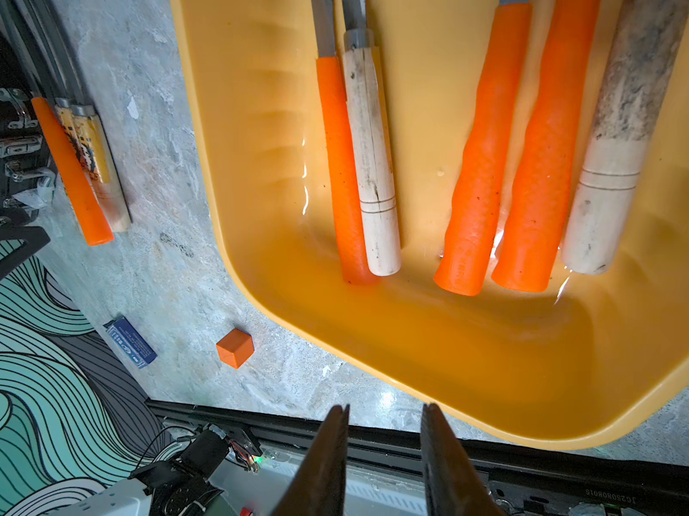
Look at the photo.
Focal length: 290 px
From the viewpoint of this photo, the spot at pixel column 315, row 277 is 22.0 centimetres away.
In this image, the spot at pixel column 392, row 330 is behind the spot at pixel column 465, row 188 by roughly 3.8 centimetres.
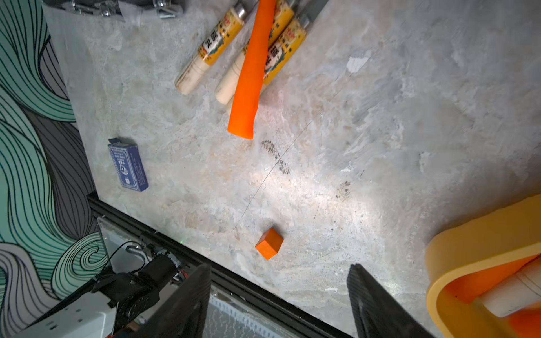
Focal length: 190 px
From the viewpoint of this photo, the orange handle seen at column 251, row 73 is 20.1 centimetres away.
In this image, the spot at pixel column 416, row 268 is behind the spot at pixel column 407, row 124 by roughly 4.9 centimetres.
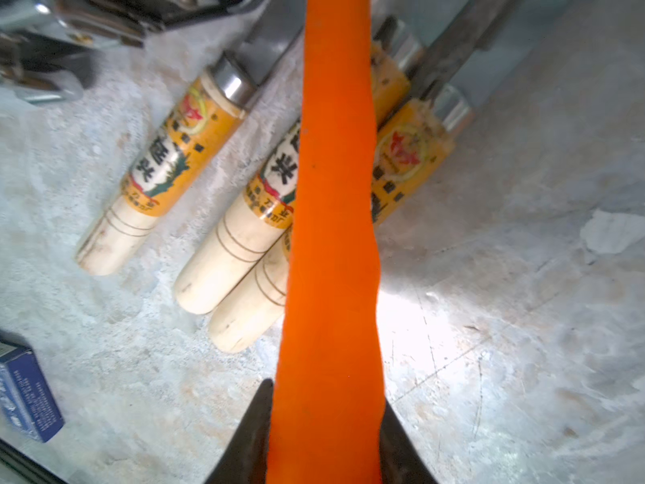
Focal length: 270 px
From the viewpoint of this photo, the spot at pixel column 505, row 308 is 10.7 centimetres away.
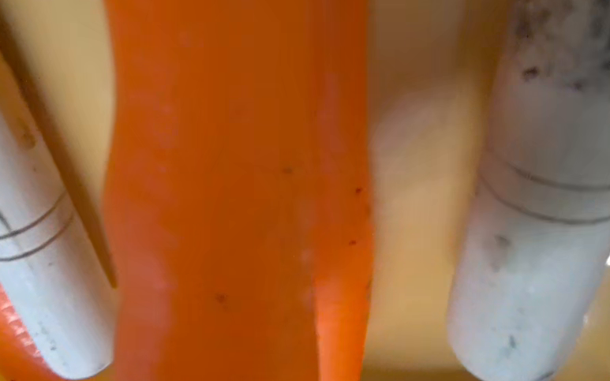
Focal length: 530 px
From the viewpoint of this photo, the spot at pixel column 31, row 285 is 11.6 centimetres away.
